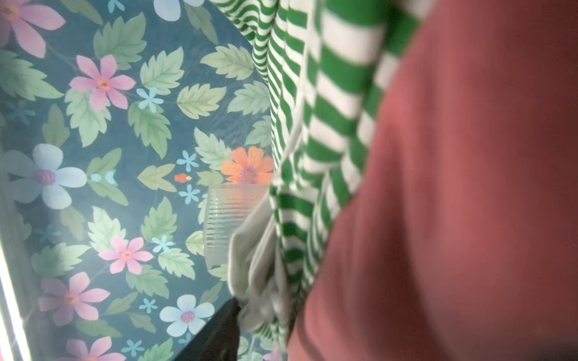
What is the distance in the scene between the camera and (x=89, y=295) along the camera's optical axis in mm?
447

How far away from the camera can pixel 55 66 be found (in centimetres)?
34.3

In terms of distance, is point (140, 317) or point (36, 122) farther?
point (140, 317)

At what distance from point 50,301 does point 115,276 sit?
0.095 m

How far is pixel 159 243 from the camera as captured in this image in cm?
43.9

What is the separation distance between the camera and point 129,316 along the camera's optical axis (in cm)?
47.2

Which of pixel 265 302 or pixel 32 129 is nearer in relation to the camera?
pixel 265 302

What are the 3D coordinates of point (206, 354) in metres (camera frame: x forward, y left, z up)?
(0.083, 0.026, -0.052)

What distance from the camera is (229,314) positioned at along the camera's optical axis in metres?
0.097

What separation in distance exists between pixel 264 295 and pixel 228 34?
354mm

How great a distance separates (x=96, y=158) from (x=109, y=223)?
97 millimetres

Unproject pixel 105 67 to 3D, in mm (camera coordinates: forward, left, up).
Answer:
(350, 241, 141)

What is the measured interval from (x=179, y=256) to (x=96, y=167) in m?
0.179

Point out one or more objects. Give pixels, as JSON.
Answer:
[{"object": "red garment", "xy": [507, 185]}]

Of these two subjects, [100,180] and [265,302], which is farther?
[100,180]

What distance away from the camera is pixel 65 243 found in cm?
41.4

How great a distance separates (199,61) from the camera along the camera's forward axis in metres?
0.362

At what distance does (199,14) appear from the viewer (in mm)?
344
